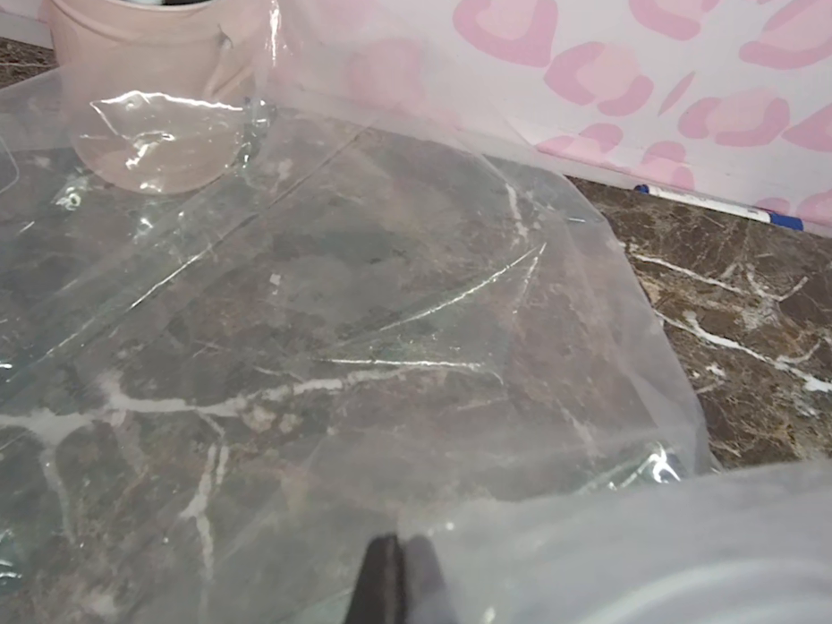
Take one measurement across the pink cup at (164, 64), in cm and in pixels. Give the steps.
Physical size: about 8.6 cm
Edges: (61, 71), (252, 59)
Apparent size = sqrt((252 - 61)^2 + (71 - 59)^2) = 191 px
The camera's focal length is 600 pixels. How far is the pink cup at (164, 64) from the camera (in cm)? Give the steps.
Depth = focal length * physical size / apparent size = 600 * 8.6 / 191 = 27.0 cm
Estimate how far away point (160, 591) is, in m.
0.233
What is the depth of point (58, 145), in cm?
32.2
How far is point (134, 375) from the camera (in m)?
0.271
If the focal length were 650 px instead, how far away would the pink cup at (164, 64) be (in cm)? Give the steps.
Depth = focal length * physical size / apparent size = 650 * 8.6 / 191 = 29.3 cm
